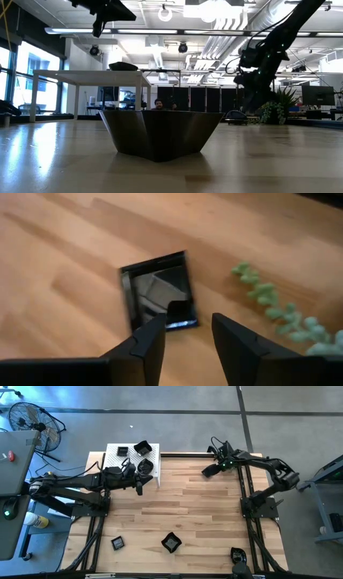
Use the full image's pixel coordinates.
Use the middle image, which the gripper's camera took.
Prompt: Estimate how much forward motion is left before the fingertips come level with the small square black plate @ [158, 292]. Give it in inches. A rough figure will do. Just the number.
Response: 2

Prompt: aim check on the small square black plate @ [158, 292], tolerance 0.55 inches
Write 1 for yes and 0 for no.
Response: 0

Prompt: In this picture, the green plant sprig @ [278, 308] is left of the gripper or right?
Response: right

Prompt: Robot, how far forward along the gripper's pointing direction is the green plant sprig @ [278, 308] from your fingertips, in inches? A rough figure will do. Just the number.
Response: 1

